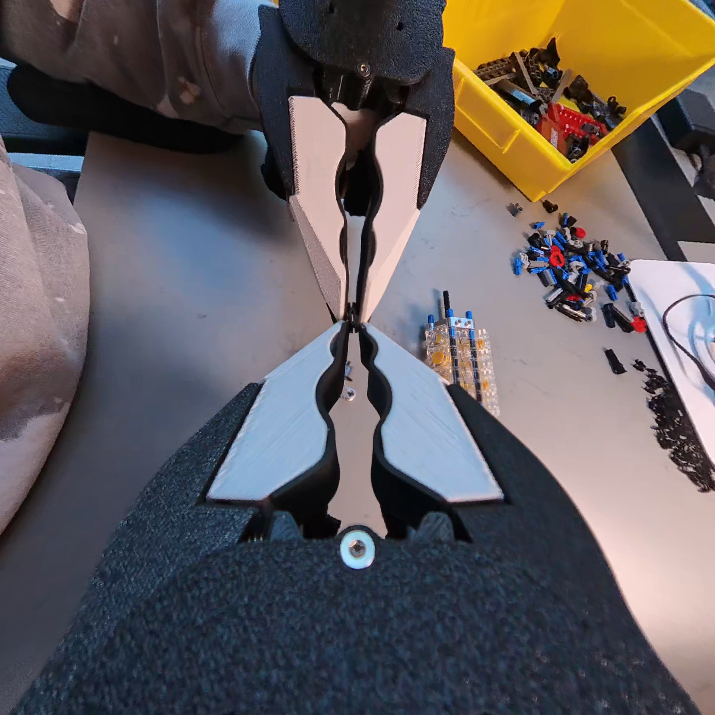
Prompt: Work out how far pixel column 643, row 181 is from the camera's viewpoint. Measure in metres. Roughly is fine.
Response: 0.39m

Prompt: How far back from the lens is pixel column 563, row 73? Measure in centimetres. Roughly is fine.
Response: 41cm

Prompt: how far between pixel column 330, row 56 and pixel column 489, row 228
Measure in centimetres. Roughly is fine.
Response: 23cm

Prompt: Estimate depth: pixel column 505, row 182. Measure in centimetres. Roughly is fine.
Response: 33cm

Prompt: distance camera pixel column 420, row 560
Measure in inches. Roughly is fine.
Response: 2in

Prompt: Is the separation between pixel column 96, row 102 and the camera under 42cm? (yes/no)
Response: Yes

